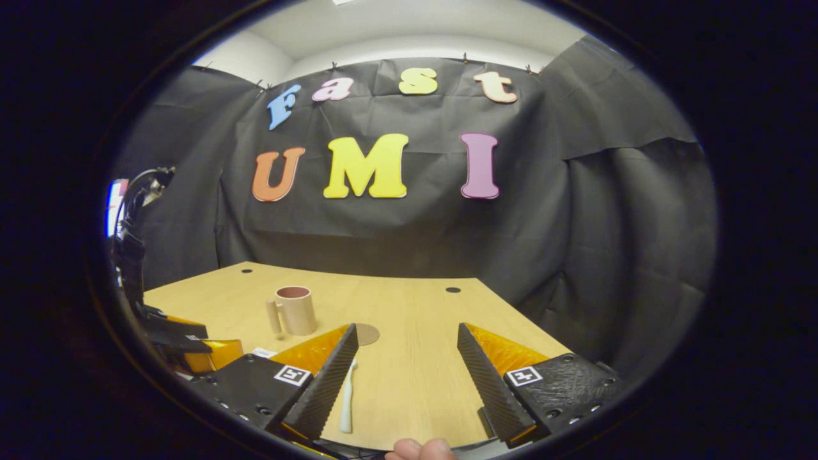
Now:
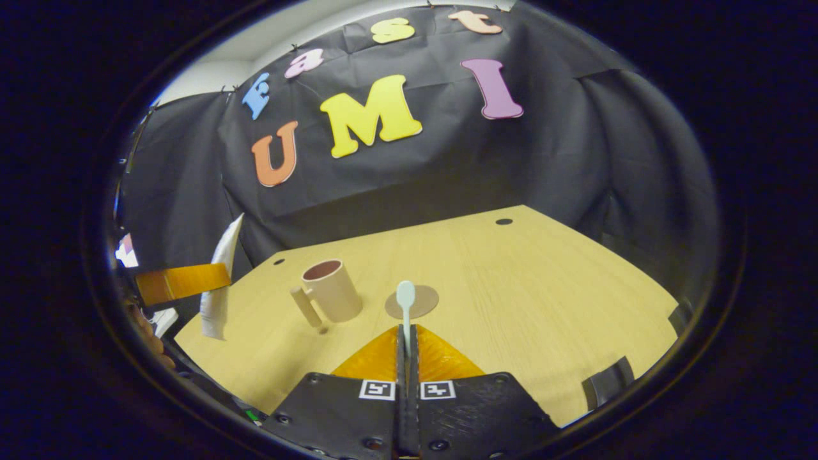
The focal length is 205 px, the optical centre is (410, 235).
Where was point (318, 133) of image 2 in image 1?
[319, 168]
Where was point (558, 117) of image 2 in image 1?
[530, 202]
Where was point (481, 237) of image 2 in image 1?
[429, 299]
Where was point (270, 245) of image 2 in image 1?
[242, 253]
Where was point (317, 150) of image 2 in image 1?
[313, 184]
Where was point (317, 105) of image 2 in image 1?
[326, 141]
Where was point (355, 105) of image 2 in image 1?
[358, 153]
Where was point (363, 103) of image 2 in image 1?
[365, 154]
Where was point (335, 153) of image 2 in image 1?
[326, 193]
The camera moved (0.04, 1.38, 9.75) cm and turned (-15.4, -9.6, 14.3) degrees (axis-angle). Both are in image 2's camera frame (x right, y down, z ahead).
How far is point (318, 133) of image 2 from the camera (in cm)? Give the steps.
Match in image 1: (319, 168)
Lens distortion: too large to triangulate
Depth by eye ≈ 66.6 cm
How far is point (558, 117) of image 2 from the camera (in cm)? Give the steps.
Match in image 1: (530, 202)
Lens distortion: too large to triangulate
Depth by eye ≈ 45.2 cm
